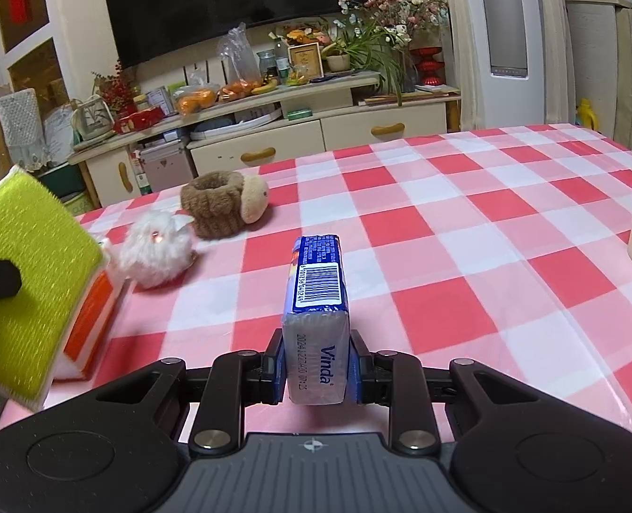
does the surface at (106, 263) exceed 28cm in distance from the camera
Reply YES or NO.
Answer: NO
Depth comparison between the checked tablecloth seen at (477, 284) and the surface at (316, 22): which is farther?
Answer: The surface at (316, 22)
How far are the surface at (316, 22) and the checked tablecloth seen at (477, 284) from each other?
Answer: 146.0cm
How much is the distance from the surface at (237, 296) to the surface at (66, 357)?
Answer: 12.9cm
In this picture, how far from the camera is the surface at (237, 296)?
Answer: 24.1cm
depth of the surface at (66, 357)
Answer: 17.6cm
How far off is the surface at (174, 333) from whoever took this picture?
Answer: 21.9cm
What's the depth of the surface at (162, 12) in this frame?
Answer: 111.6cm
